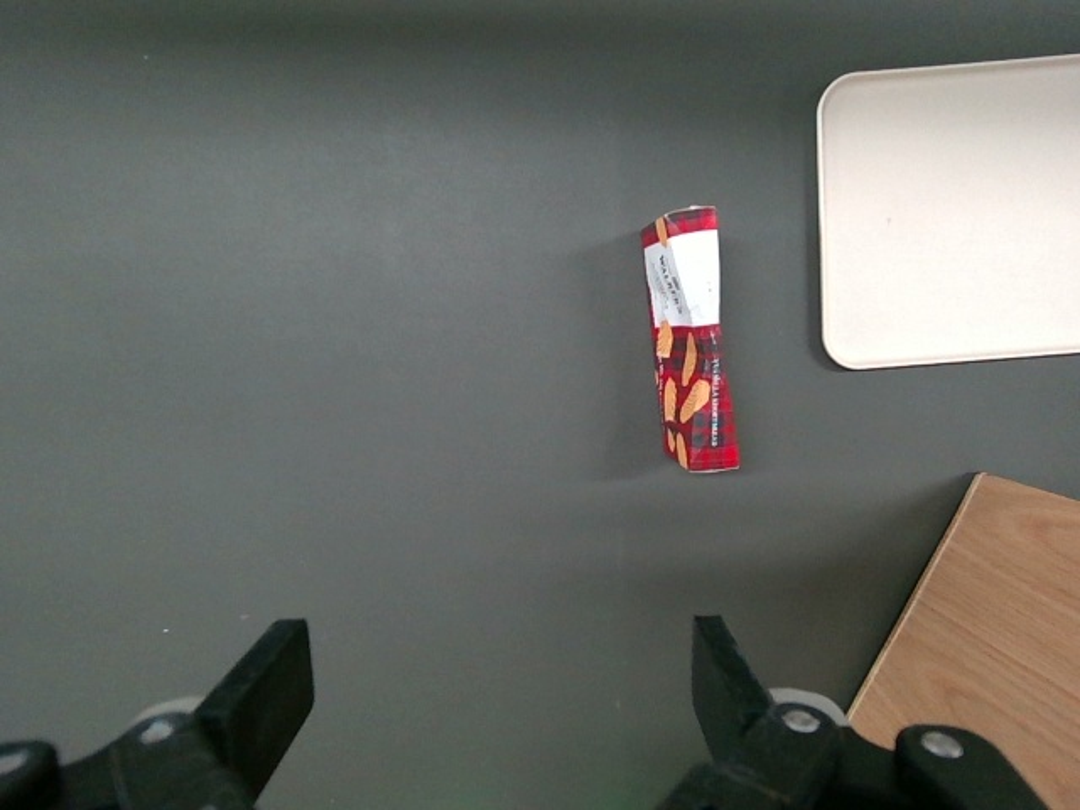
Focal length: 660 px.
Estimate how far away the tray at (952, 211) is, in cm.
59.5
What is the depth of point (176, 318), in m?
0.622
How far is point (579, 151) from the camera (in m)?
0.600
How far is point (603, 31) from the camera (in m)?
0.585
